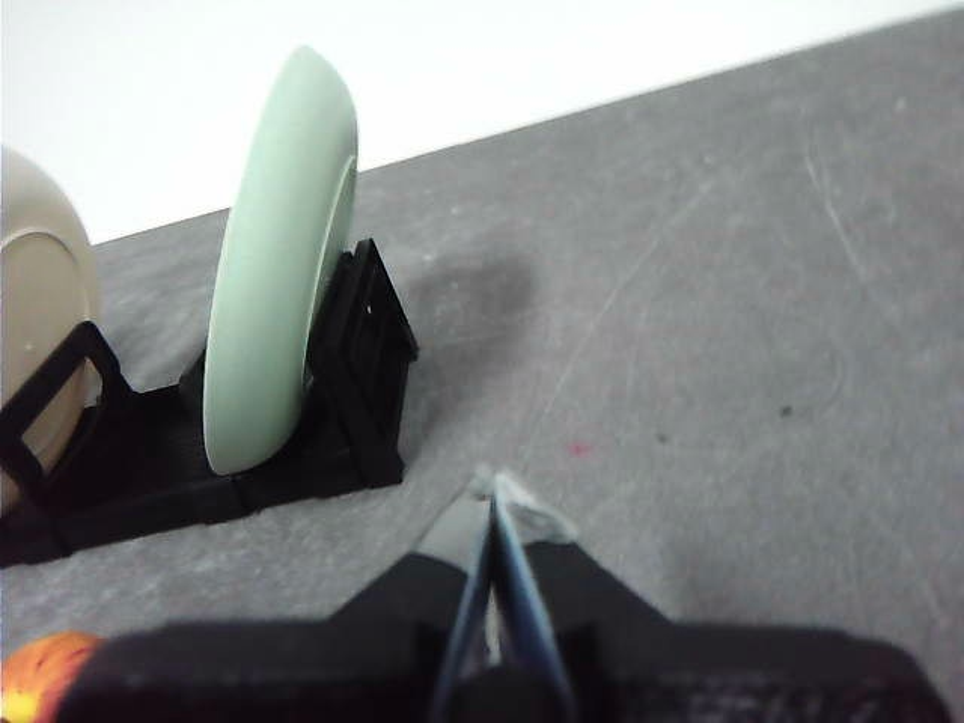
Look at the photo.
How far ahead of the fingertips is the cream-white plate located at (x=38, y=315), measured along the gripper's pointing direction? Report lengths in inches.
8.5 inches
sideways and vertical correction to aim the gripper at the sage-green plate located at (x=279, y=264)? Report lengths in inches.
2.9 inches to the left / 0.7 inches up
How far do I shift left or right to line up with the cream-white plate located at (x=38, y=315)? Report lengths in inches.
9.1 inches to the left
What is the distance between the camera and the sage-green plate located at (x=279, y=264)? Report lengths in inches.
9.3 inches
